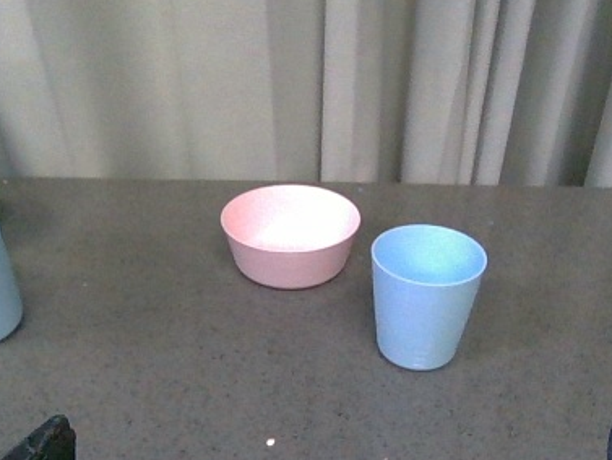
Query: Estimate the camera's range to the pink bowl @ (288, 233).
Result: 24.7 inches
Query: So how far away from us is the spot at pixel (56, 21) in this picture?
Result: 26.6 inches
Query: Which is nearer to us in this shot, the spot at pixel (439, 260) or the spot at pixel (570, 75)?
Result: The spot at pixel (439, 260)
